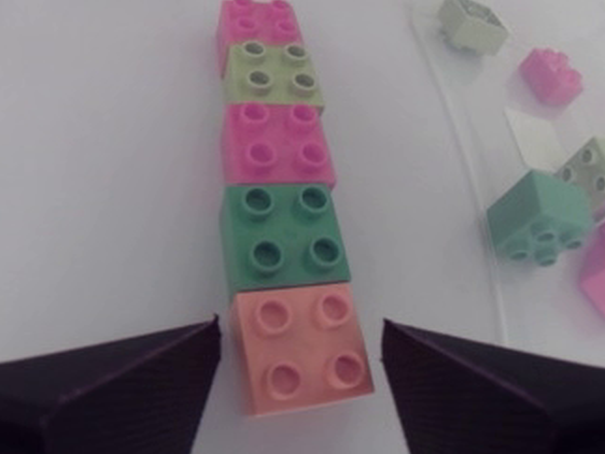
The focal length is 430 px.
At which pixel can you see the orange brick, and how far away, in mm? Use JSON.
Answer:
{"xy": [307, 352], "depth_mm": 103}

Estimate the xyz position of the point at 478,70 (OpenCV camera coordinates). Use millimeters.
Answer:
(104, -92, 223)

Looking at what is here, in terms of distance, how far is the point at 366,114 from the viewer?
176mm

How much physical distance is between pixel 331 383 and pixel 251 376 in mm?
20

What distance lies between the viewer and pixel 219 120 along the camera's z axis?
0.154 meters

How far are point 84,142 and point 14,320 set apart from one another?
66mm

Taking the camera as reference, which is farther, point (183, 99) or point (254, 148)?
point (183, 99)

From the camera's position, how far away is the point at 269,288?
10.9 cm

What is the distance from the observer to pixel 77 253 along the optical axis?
117 millimetres

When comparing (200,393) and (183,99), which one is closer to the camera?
(200,393)

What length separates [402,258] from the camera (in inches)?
5.82

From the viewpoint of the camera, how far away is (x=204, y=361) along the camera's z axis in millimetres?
98

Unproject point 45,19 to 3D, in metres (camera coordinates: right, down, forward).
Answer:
(-0.122, -0.098, 0.157)

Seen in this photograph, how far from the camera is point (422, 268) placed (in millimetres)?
148

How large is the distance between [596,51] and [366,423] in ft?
1.405

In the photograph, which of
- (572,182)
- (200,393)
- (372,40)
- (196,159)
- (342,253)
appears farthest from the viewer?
(372,40)

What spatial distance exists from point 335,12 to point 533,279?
0.168 metres

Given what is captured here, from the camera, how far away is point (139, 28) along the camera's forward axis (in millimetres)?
167
